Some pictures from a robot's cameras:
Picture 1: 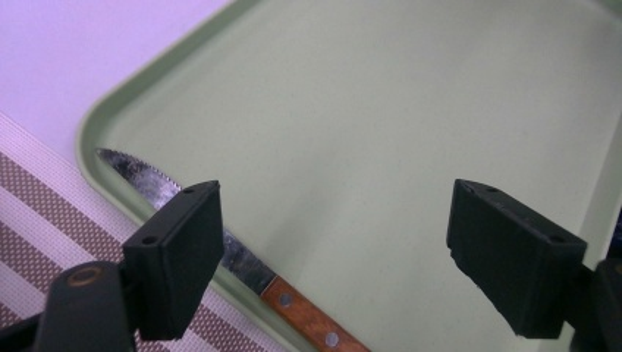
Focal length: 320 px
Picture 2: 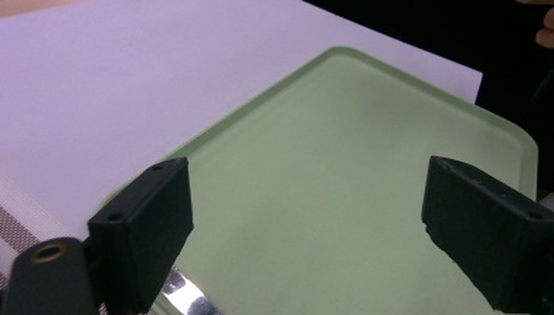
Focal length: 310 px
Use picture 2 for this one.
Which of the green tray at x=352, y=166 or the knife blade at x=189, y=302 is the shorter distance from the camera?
That's the knife blade.
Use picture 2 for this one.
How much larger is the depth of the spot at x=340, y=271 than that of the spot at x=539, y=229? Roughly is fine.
By about 6 in.
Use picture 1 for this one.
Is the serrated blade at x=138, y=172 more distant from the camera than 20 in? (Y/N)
N
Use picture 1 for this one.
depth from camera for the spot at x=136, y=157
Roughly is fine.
Estimated at 7 in.
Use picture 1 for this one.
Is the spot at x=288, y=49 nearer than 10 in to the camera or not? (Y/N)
Y
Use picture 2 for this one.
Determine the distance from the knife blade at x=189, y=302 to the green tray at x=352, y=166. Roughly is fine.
That's roughly 7 in.
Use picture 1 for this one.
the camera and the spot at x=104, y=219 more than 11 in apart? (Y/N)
N
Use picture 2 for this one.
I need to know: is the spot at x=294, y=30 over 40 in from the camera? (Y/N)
N
